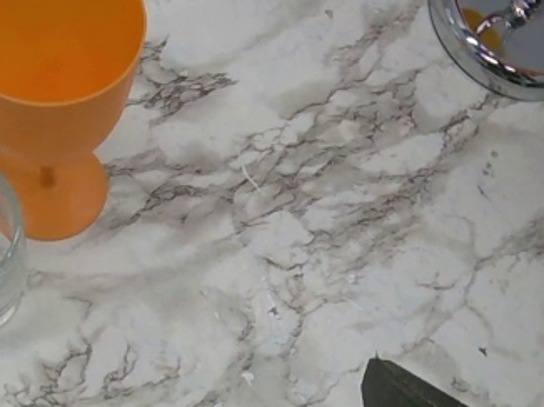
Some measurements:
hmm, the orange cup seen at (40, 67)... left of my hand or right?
left

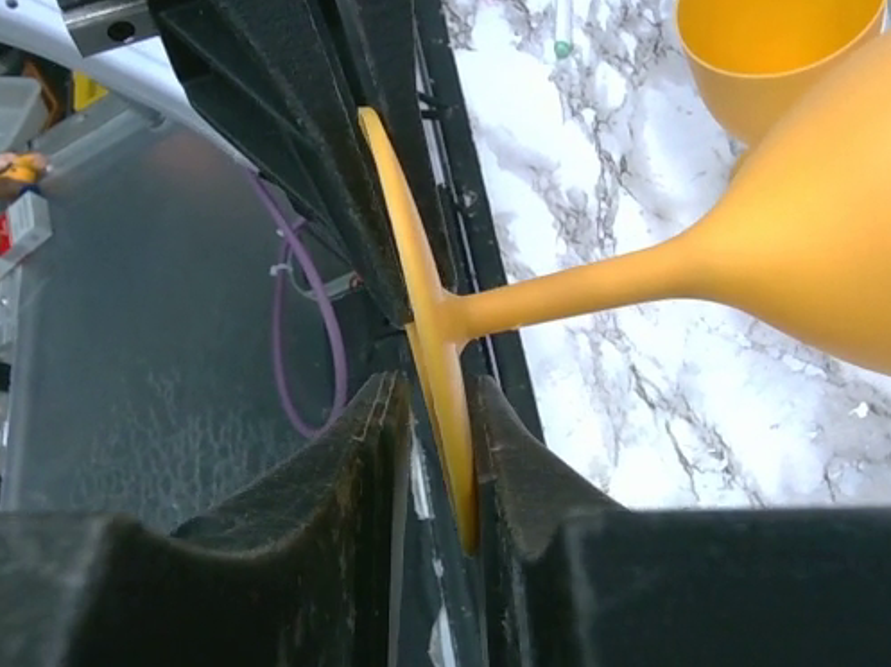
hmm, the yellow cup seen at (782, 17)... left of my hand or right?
right

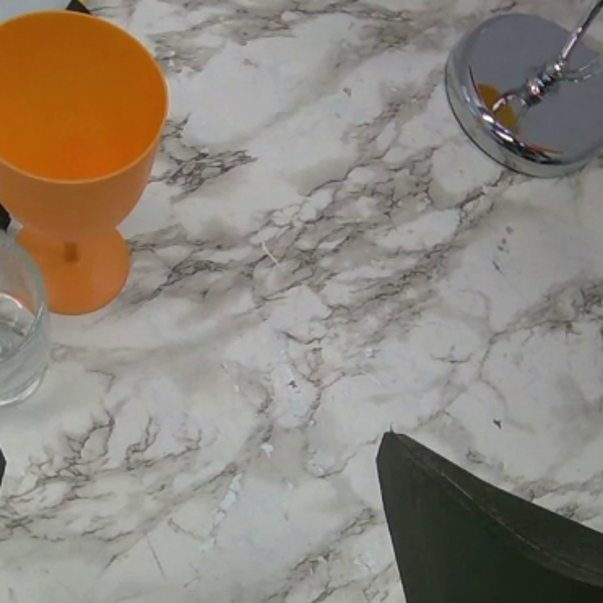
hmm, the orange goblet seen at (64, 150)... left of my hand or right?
left

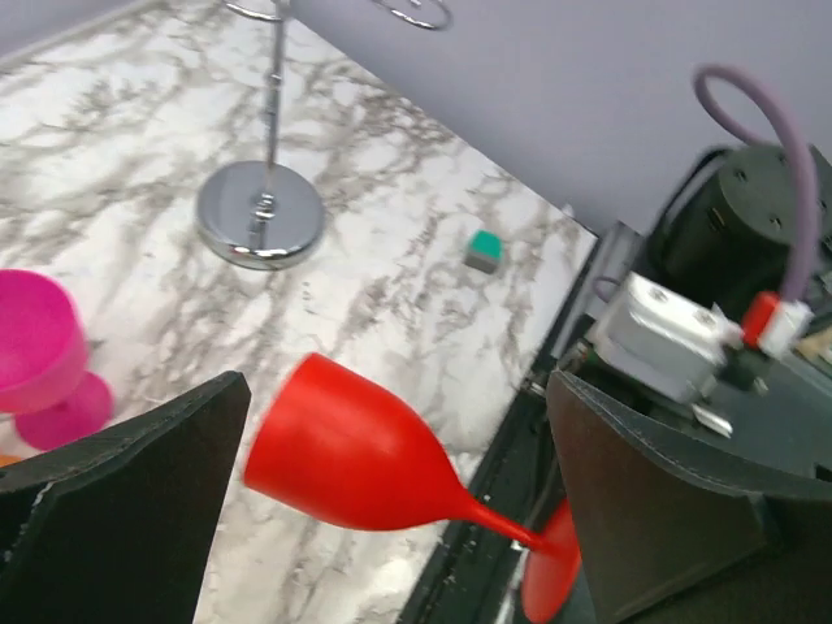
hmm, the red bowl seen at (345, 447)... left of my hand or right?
left

